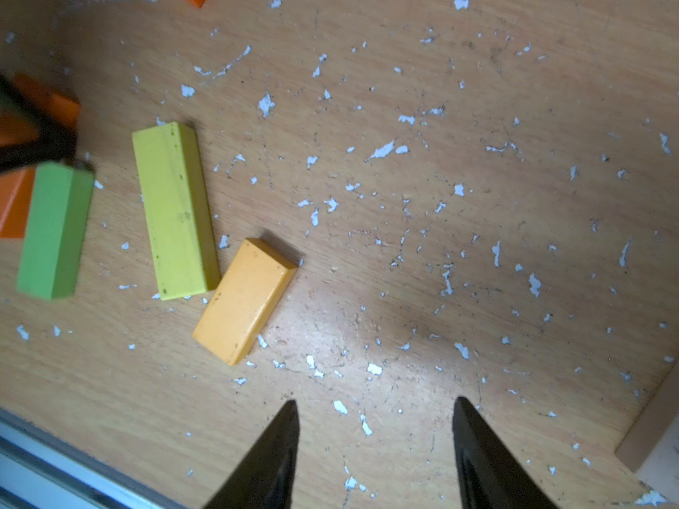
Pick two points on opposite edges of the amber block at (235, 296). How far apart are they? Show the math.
Actual size ≈ 3.2 cm
Edges: (217, 286), (270, 316)
Size in the image = √((270 - 217)² + (316 - 286)²) = 61 px
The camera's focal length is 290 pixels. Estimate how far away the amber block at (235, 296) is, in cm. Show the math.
Depth = focal length × actual size / size in the image = 290 × 3.2 / 61 = 15.2 cm
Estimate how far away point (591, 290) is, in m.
0.146
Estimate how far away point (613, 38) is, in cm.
14.2
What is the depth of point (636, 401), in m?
0.145
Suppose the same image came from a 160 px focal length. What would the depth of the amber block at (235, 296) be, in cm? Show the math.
Depth = focal length × actual size / size in the image = 160 × 3.2 / 61 = 8.4 cm
